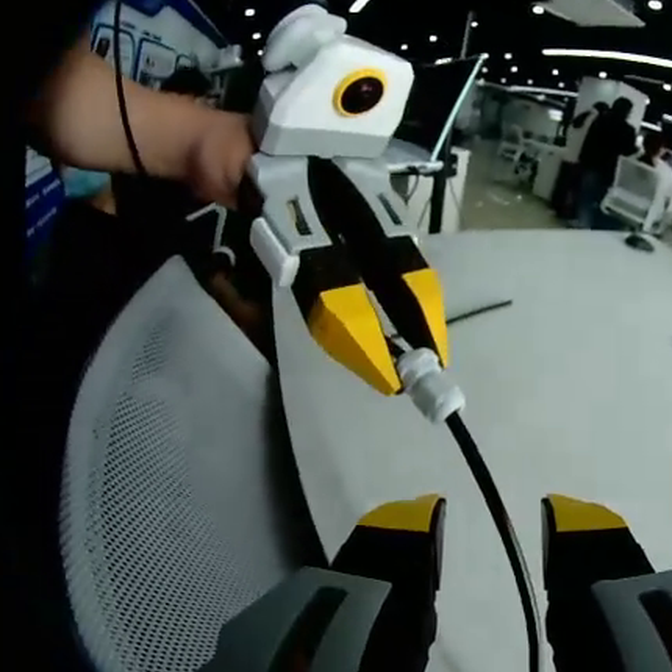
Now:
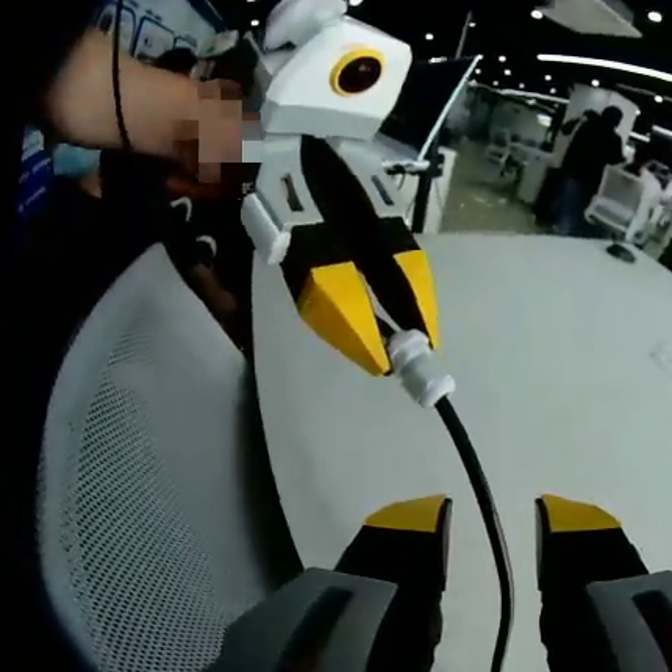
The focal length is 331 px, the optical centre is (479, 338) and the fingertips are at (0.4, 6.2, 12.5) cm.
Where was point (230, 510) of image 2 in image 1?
[255, 505]
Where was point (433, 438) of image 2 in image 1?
[449, 444]
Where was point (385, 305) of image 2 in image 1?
[395, 324]
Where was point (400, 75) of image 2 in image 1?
[403, 93]
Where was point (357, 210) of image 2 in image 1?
[365, 230]
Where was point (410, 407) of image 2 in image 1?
[423, 420]
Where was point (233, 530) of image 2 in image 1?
[259, 528]
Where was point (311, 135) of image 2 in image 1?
[317, 156]
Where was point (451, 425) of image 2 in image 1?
[461, 439]
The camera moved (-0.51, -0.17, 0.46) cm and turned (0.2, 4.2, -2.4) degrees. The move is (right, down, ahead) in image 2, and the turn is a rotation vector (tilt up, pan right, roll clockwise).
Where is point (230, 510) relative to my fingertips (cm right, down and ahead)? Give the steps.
Same point in image 1: (255, 505)
Lens distortion: too large to triangulate
Estimated depth ≈ 17.5 cm
Right of the camera ≈ -19.3 cm
Down from the camera ≈ 13.3 cm
From the fingertips = (right, down, depth) − fingertips = (-19.3, 13.3, 17.5) − (0.4, 6.2, 12.5) = (-19.7, 7.1, 5.0) cm
Is that point where the fingertips would close? no
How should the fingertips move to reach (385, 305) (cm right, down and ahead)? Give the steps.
Same point in image 1: (395, 324)
Lens distortion: too large to triangulate
Estimated depth ≈ 14.9 cm
Right of the camera ≈ -4.4 cm
Down from the camera ≈ -1.5 cm
From the fingertips = (right, down, depth) − fingertips = (-4.4, -1.5, 14.9) − (0.4, 6.2, 12.5) = (-4.8, -7.7, 2.4) cm
Is that point where the fingertips would close? no
